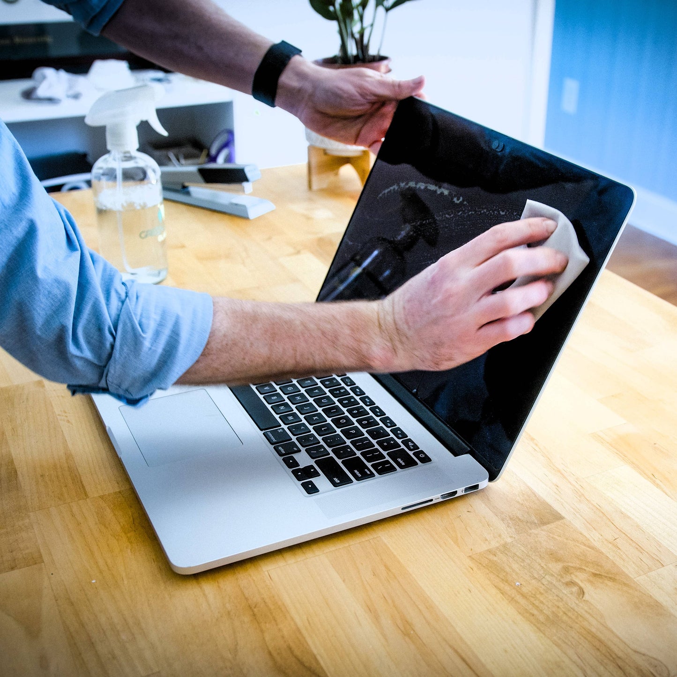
Please report the distance between the lens and the laptop keyboard. No need to be exact.
Relative to the camera, the laptop keyboard sits at a depth of 82 centimetres.
Please report the distance between the lens and the microfiber cloth seen at <561, 244>. No need to be exact.
Relative to the camera, the microfiber cloth seen at <561, 244> sits at a depth of 76 centimetres.
Please report the distance between the lens and the laptop. No need to be exact.
Relative to the camera, the laptop sits at a depth of 84 centimetres.
Please report the distance between the lens and the stapler seen at <212, 195>. No need to be exact.
Relative to the camera, the stapler seen at <212, 195> sits at a depth of 129 centimetres.
Please report the distance between the lens and pixel <130, 551>. No need to be exact.
Relative to the camera, pixel <130, 551> sits at a depth of 74 centimetres.
Please report the distance between the lens and the white trigger sprayer. No need to be exact.
Relative to the camera, the white trigger sprayer sits at a depth of 110 centimetres.
What is the depth value of pixel <377, 281>? No need to be exact.
The camera sees pixel <377, 281> at a depth of 95 centimetres.
